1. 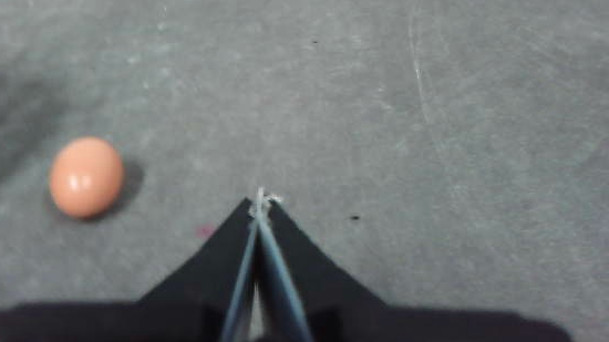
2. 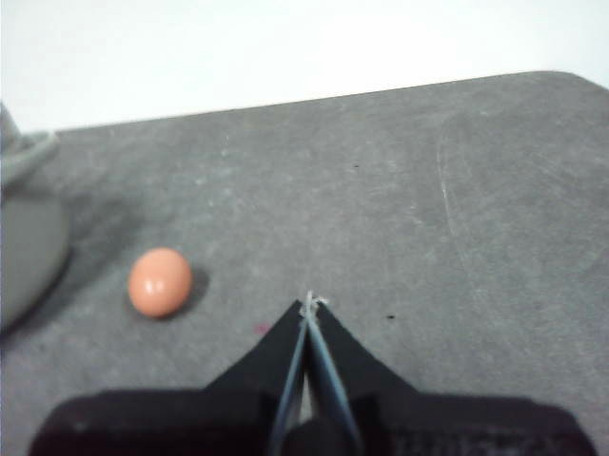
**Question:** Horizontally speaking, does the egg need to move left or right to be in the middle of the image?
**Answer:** right

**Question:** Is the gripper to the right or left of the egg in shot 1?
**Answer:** right

